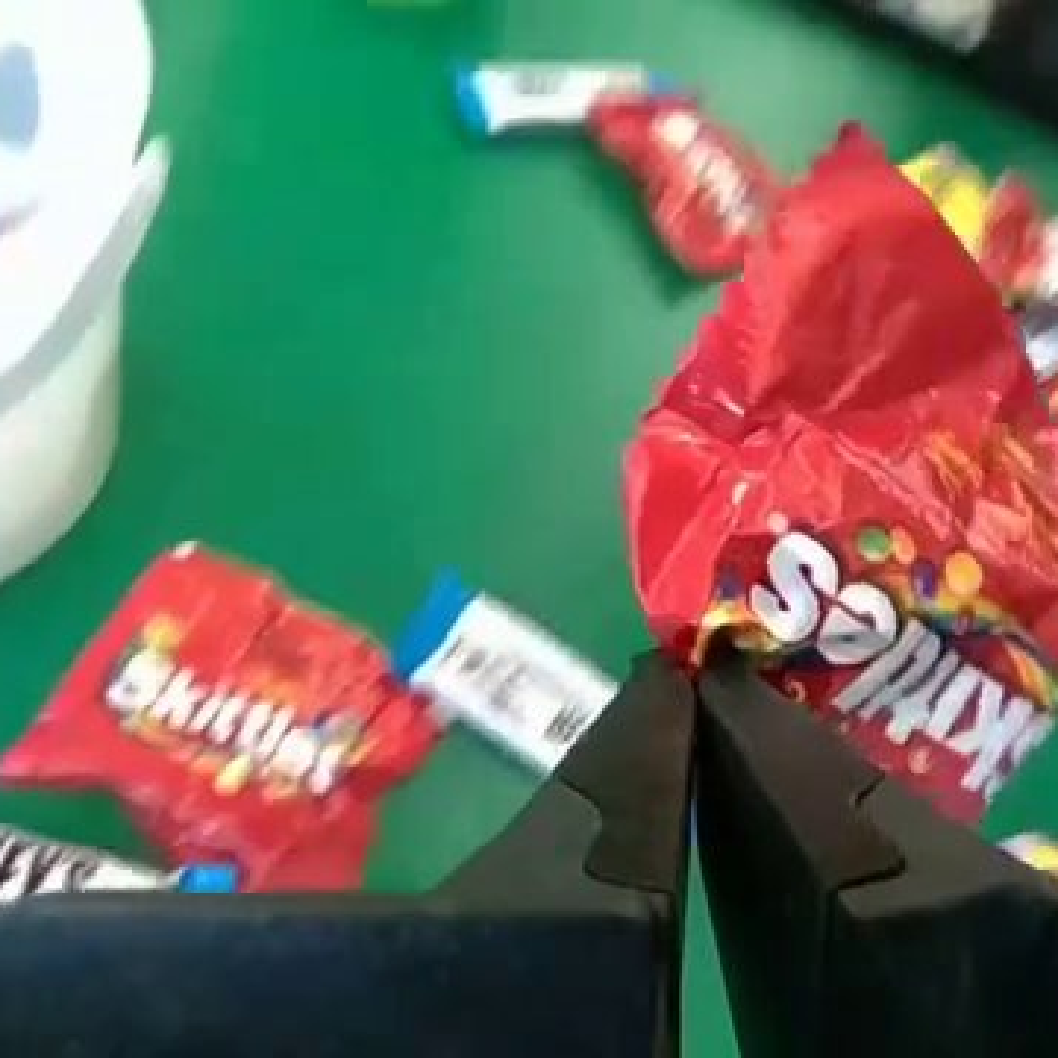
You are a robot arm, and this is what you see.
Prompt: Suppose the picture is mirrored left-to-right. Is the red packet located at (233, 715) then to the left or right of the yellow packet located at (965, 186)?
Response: right

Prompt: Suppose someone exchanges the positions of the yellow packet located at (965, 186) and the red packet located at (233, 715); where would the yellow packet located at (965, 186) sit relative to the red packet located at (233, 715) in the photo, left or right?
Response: left

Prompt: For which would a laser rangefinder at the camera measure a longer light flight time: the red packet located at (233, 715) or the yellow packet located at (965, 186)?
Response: the yellow packet

